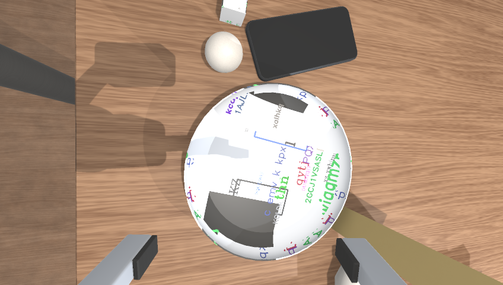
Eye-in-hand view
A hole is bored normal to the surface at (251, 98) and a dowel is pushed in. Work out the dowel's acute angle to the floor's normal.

38 degrees

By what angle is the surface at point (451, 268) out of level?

90 degrees

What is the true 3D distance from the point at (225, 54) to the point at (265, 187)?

15.6 cm

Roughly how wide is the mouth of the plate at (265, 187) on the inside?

19.8 cm

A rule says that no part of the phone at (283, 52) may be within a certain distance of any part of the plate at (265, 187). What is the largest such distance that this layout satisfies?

1.5 cm

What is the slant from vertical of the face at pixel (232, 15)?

0 degrees

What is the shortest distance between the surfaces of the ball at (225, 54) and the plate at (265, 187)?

2.2 cm

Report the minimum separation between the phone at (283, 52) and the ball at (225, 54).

1.9 cm

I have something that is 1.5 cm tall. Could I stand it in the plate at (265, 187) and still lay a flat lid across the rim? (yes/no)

yes

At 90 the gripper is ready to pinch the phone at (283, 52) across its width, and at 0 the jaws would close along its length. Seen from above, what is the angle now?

18 degrees

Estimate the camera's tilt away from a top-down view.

15 degrees

